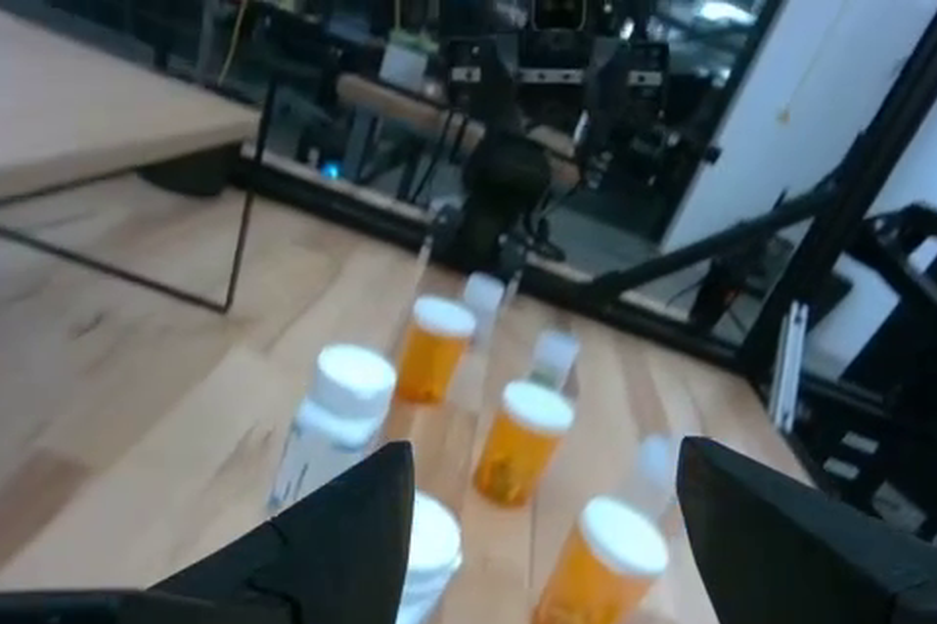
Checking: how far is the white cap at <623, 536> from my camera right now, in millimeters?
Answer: 288 mm
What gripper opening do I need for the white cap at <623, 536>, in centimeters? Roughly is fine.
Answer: 4 cm
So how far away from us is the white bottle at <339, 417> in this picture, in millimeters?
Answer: 297 mm
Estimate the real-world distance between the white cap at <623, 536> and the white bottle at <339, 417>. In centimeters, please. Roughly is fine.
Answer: 14 cm
